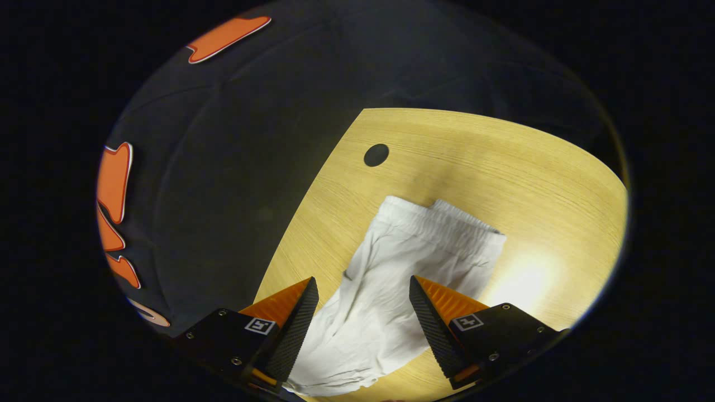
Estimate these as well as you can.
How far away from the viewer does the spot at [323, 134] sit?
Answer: Its depth is about 40.3 centimeters.
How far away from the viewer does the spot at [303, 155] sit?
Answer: Its depth is about 39.1 centimeters.
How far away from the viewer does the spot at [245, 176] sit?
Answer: Its depth is about 31.1 centimeters.
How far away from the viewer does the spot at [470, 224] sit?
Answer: Its depth is about 18.3 centimeters.
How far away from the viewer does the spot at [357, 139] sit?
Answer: Its depth is about 40.6 centimeters.
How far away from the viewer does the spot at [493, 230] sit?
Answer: Its depth is about 16.5 centimeters.
